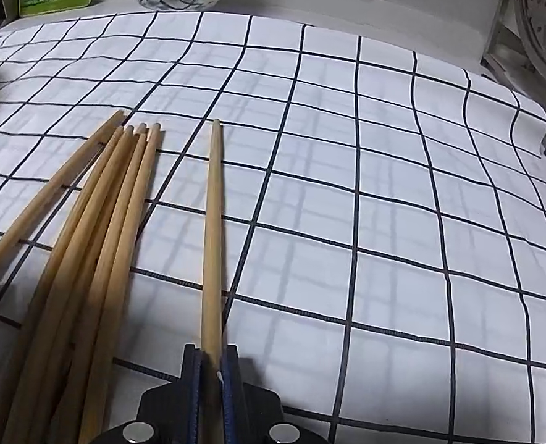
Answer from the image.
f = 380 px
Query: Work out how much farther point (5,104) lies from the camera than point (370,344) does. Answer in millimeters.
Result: 93
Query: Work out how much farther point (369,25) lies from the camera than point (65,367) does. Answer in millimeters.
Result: 321
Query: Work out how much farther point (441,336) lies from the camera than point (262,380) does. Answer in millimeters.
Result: 20
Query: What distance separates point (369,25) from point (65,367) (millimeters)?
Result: 487
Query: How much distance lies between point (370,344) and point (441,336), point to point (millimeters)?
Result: 34
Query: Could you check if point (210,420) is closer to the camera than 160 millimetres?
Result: Yes
